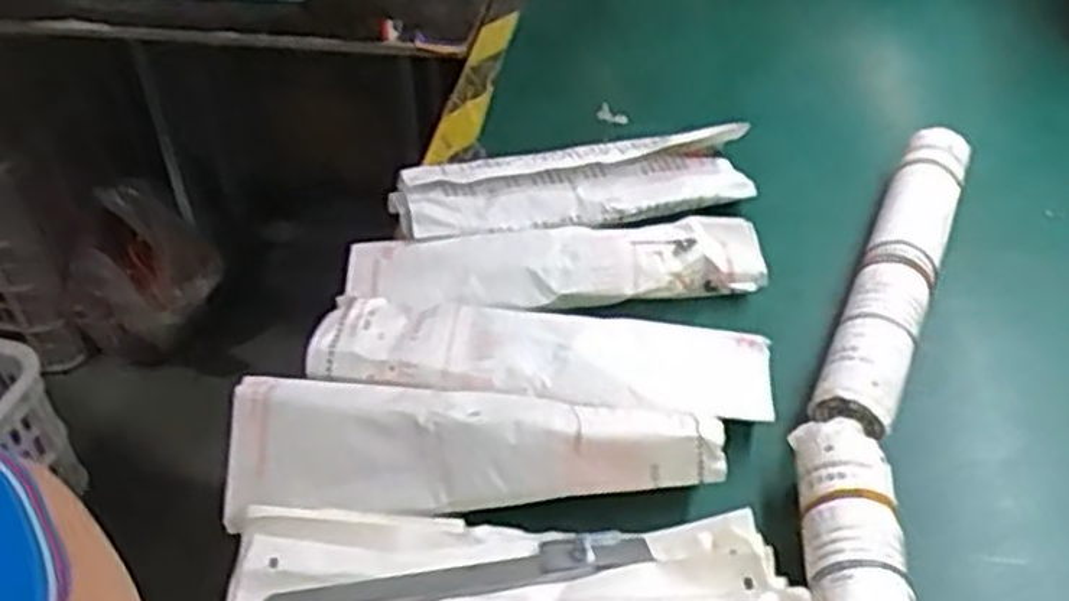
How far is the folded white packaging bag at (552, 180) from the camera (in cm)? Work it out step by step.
Edges: (391, 213), (731, 166)
Real size ≈ 25.7 cm
Size in the image = √((731 − 391)² + (213 − 166)²) = 343 px
Focal length ≈ 1040 px
Depth = focal length × real size ÷ size in the image = 1040 × 25.7 ÷ 343 = 77.9 cm
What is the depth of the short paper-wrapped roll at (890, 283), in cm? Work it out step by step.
Edges: (952, 129), (849, 416)
Real size ≈ 20.9 cm
Size in the image = √((952 − 849)² + (416 − 129)²) = 305 px
Depth = focal length × real size ÷ size in the image = 1040 × 20.9 ÷ 305 = 71.3 cm
